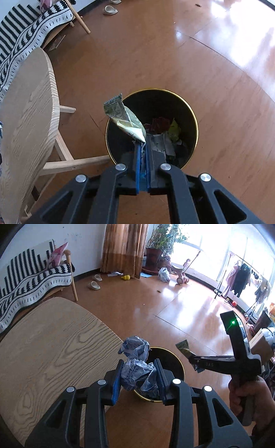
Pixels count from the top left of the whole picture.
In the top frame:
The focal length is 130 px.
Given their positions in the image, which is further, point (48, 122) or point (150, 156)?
point (48, 122)

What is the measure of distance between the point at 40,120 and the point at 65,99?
2.343 feet

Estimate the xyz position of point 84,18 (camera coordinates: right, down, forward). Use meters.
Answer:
(-0.719, -1.242, 1.246)

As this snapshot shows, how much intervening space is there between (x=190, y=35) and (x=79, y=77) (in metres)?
0.825

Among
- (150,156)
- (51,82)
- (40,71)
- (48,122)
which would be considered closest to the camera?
(150,156)

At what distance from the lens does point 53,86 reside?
208 mm

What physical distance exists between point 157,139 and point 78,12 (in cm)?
195.8

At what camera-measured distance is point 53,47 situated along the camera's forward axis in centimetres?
120.9

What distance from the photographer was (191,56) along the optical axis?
0.634 meters

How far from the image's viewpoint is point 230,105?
1.624 ft

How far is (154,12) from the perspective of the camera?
2.891 feet

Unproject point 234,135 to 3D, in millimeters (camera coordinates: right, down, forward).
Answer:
(441, 110, 450)

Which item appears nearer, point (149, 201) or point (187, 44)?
point (149, 201)

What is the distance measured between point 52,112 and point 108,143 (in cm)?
18.7

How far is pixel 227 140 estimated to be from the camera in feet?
1.495

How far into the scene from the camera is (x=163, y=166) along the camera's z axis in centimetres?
7.6

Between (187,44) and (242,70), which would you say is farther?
(187,44)

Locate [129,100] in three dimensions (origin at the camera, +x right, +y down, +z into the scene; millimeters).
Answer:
(-22, -34, 363)

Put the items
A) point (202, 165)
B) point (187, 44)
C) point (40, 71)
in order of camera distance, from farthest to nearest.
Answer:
1. point (187, 44)
2. point (202, 165)
3. point (40, 71)

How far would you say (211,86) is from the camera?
550 millimetres

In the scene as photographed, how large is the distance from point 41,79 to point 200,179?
0.330 meters

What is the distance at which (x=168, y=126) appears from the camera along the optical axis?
0.497 meters

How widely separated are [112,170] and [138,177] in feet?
0.057
